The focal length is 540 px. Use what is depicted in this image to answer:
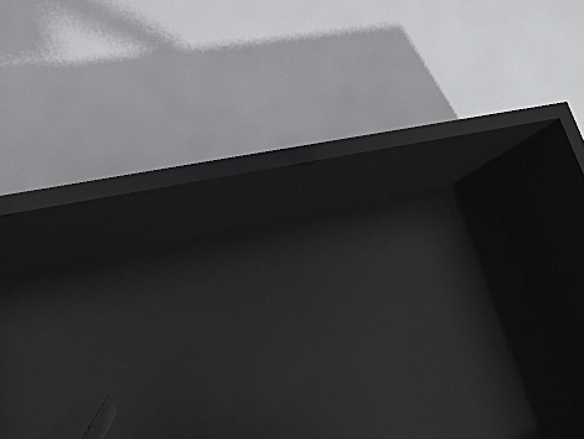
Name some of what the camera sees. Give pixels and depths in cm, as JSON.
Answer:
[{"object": "bin", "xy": [304, 340], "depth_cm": 22.9}]

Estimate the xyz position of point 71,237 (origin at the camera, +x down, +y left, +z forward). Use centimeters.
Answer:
(0.7, 8.0, 20.0)

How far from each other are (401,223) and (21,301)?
0.543 feet

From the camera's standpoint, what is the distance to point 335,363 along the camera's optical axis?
0.23 m

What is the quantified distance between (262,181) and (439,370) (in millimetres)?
116

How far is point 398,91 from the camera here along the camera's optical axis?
28.1 cm

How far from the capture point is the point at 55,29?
0.26 metres

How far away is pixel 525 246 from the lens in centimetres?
24.7

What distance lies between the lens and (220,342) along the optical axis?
0.732ft

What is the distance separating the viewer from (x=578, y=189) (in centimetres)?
20.9

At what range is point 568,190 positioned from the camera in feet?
0.70

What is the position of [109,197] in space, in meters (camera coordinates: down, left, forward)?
(-0.007, 0.058, 0.175)

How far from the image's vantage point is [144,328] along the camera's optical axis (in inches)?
8.69

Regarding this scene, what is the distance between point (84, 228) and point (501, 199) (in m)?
0.19
